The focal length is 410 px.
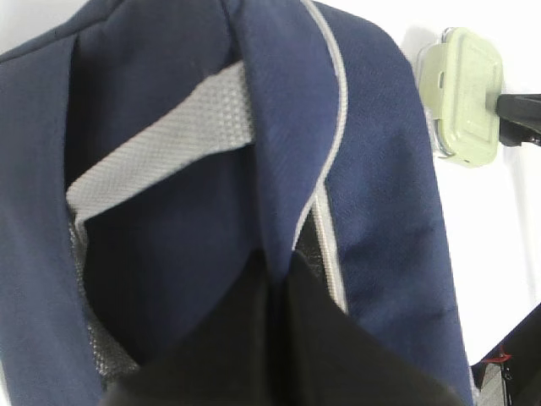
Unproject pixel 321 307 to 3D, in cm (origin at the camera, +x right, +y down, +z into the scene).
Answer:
(1.1, 2.5, 8.7)

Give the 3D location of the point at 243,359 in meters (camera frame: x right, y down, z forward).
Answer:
(-0.004, 0.027, 0.065)

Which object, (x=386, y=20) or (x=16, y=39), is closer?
(x=16, y=39)

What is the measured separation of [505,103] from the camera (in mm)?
461

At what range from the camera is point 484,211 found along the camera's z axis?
1.756 feet

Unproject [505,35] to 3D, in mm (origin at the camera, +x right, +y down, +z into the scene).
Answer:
(324, -211, 579)

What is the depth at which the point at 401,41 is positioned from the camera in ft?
1.534

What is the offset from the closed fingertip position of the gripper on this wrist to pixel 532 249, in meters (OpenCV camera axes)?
(0.364, 0.054, 0.468)

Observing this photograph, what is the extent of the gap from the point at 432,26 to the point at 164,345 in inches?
19.18

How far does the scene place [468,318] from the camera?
1.659 feet

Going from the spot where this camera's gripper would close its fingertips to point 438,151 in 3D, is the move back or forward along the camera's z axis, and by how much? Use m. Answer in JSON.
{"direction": "forward", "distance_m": 0.328}

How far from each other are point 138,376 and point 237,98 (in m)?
0.064

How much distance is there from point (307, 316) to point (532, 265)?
62.6 cm

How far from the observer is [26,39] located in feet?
0.904

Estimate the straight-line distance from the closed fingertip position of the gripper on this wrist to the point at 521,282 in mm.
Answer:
570

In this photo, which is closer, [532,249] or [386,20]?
[386,20]

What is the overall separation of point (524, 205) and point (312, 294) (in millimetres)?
602

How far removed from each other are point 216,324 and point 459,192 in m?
0.495

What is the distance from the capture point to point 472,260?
51.6 centimetres

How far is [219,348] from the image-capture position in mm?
69

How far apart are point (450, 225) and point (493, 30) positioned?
0.279m

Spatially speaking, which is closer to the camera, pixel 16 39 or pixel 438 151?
pixel 16 39

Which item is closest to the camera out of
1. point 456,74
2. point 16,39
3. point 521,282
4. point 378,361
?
point 378,361

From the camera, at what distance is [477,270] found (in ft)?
1.706

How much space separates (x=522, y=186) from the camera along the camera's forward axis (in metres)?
0.586

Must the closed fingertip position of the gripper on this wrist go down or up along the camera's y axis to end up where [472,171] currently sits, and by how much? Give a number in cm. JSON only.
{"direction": "up", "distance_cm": 5.4}

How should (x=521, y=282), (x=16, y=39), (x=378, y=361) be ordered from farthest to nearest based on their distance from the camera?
(x=521, y=282), (x=16, y=39), (x=378, y=361)
